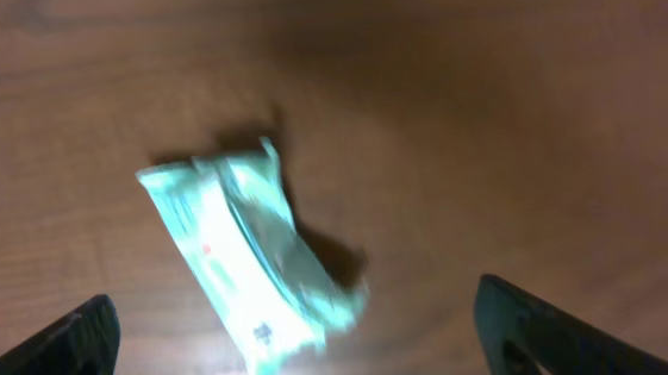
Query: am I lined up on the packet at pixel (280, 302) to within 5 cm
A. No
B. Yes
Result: A. No
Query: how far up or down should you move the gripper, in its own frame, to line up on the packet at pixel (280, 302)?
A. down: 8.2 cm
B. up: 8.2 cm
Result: A. down: 8.2 cm
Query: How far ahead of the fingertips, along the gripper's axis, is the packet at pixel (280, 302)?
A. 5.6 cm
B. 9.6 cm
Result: B. 9.6 cm
